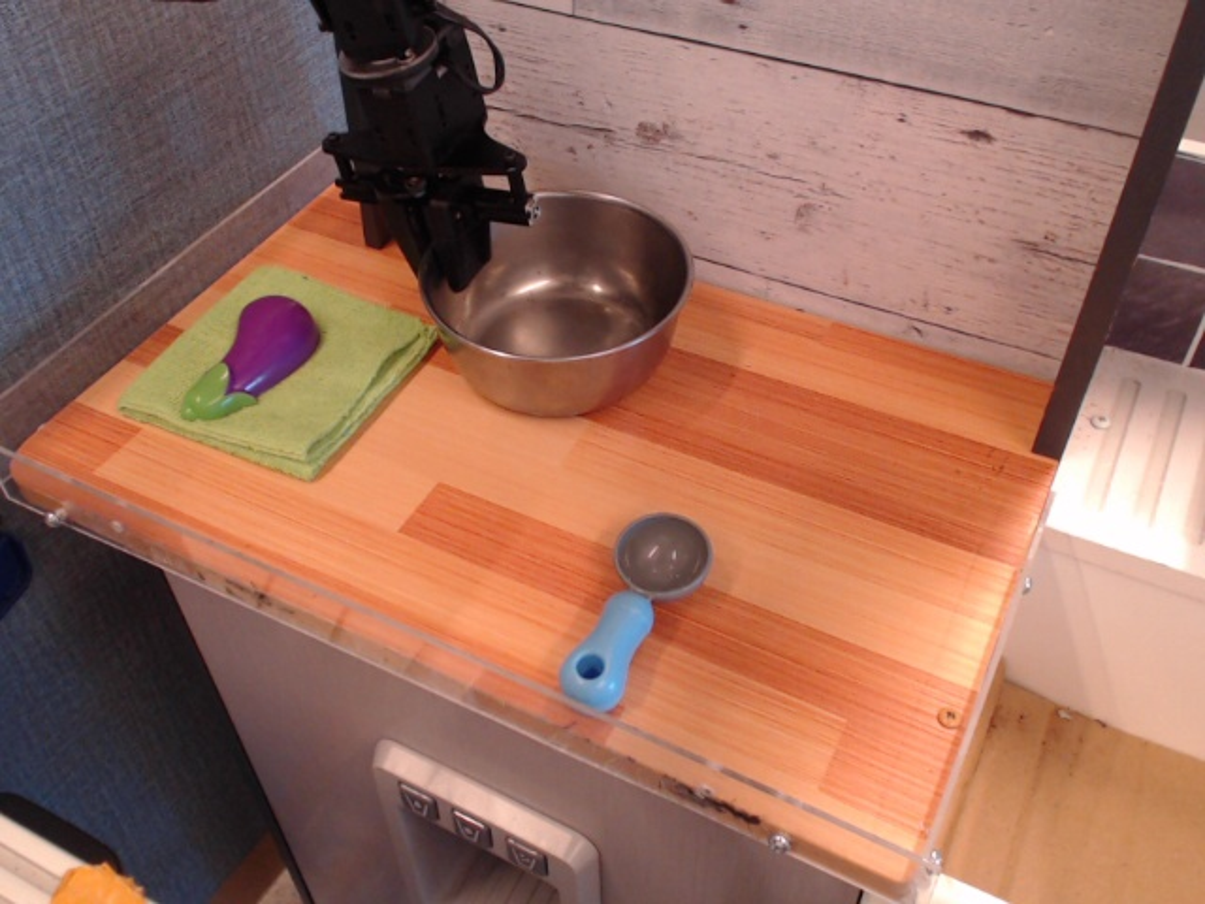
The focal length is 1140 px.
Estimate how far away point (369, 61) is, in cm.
44.2
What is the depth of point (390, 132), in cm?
46.6
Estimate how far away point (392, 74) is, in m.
0.44
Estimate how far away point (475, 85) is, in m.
0.48
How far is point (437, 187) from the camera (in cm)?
49.2
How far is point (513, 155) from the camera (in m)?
0.47
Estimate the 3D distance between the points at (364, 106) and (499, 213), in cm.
6.9
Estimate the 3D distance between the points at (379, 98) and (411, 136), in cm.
1.9
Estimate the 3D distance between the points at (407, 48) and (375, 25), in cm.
1.4
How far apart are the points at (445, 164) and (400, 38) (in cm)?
5.3
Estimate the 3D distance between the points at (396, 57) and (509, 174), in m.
0.06
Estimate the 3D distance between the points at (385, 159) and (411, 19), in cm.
6.1
